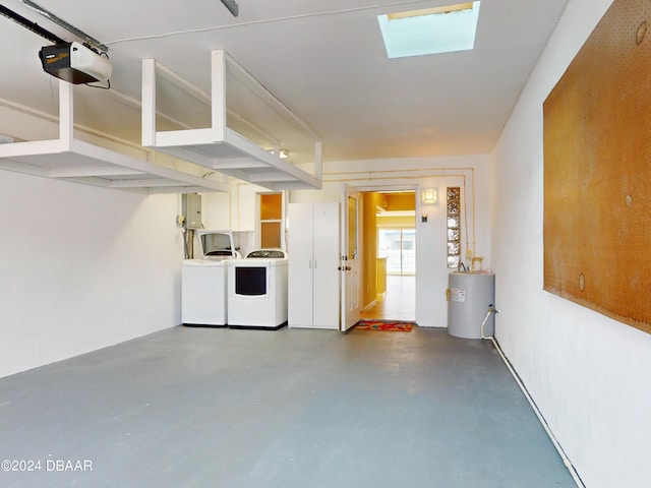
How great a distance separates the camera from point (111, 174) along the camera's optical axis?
12.4 feet

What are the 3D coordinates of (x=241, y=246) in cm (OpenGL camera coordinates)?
(-143, -4, -673)

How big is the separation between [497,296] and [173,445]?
403 cm

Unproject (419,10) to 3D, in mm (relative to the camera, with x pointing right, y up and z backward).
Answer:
(623, 1544, -2609)

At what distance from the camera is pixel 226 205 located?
6734 millimetres

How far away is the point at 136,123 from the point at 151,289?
2.34m

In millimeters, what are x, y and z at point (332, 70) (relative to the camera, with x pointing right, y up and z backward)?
(53, 1382, -3143)

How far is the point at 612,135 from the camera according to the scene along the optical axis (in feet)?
5.16

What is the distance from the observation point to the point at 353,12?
7.68 feet

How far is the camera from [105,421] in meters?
2.73

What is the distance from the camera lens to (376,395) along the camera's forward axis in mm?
3178

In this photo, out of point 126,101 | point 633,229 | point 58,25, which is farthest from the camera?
point 126,101

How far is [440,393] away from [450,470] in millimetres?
1119

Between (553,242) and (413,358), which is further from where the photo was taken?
(413,358)

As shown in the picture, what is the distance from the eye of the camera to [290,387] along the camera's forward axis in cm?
337

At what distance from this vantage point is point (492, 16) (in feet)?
7.89

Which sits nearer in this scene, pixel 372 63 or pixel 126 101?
pixel 372 63

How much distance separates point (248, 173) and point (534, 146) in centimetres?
281

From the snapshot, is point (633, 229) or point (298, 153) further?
point (298, 153)

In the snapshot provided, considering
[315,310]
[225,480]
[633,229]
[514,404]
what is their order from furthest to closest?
1. [315,310]
2. [514,404]
3. [225,480]
4. [633,229]

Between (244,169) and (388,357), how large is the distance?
254 cm

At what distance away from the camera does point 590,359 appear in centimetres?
188

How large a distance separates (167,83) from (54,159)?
1182mm
